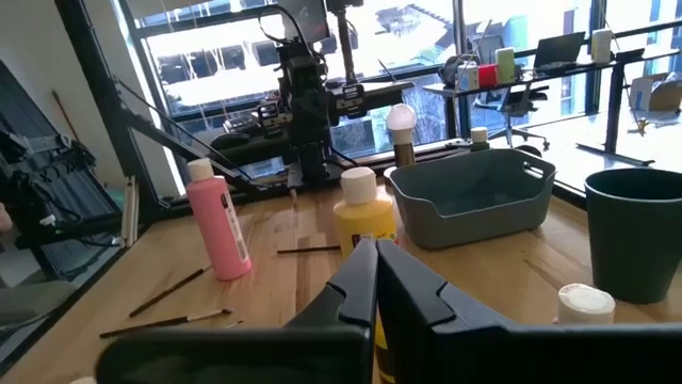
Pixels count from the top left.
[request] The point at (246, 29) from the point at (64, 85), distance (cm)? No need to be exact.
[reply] About 168 cm, straight-line.
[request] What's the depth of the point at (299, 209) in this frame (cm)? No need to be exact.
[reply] 67 cm, roughly.
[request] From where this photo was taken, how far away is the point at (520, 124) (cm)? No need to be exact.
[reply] The depth is 354 cm.
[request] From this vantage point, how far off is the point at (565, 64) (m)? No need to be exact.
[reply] That's 2.42 m.
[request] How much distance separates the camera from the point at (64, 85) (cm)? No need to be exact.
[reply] Approximately 301 cm.
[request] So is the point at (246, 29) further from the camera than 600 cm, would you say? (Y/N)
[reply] N
